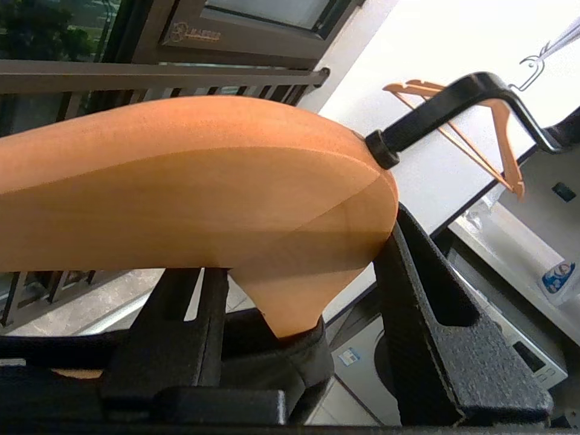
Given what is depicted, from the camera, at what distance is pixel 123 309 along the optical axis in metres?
1.30

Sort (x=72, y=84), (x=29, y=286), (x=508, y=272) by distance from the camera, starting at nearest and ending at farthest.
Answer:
1. (x=72, y=84)
2. (x=29, y=286)
3. (x=508, y=272)

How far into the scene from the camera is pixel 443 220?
1346mm

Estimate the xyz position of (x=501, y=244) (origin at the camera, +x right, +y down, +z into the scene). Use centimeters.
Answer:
(80.1, 10.2, 154.3)

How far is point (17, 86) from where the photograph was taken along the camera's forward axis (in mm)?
503

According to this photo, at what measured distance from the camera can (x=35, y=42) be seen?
1.866 feet

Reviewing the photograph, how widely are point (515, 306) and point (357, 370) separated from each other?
667mm

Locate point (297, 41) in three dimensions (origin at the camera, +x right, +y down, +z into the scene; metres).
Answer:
(0.019, -0.481, 1.083)

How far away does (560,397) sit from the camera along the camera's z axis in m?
1.40

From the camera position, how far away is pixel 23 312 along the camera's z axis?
104.5cm

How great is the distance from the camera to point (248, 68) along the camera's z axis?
0.99m

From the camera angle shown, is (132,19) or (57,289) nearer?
(132,19)

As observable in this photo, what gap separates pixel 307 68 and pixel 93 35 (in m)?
0.74

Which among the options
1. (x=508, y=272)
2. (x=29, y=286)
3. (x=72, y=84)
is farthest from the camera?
(x=508, y=272)

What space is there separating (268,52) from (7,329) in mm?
1009

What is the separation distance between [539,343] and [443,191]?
0.62m

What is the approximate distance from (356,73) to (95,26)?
82.5cm

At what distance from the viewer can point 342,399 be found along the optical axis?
5.727 feet

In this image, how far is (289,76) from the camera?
1.12 metres

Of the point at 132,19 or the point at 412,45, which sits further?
the point at 412,45

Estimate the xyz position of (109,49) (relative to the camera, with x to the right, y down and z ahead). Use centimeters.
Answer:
(-32.1, -29.8, 68.5)

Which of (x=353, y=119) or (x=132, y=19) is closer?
(x=132, y=19)

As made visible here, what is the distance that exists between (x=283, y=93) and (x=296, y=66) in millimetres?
101
